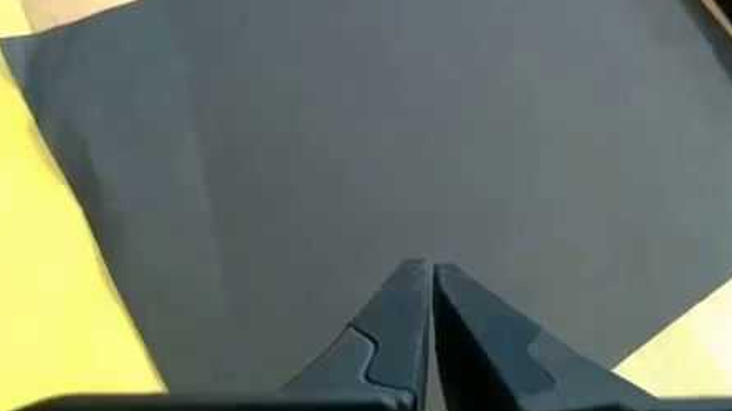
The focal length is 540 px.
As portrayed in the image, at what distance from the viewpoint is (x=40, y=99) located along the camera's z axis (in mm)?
212

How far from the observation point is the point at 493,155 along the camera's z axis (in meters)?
0.23

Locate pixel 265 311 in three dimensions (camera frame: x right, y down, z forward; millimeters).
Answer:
(-37, 38, 198)

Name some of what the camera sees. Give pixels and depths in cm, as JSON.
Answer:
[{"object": "thin dark grey paper sheet", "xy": [415, 111], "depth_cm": 23.0}]

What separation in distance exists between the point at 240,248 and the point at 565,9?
19.0cm

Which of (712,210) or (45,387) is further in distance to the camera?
(712,210)

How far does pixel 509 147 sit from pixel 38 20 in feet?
0.67

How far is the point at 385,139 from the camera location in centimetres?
22.4

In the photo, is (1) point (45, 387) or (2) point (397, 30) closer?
(1) point (45, 387)

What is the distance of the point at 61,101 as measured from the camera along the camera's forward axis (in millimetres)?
212

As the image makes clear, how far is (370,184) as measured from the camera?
0.714 feet

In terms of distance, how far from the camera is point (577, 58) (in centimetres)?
24.8

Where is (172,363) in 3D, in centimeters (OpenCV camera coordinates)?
(-6.7, 5.5, 18.9)

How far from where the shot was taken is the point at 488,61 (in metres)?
0.24

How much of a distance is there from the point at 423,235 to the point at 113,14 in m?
0.16

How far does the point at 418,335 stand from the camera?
0.236 ft
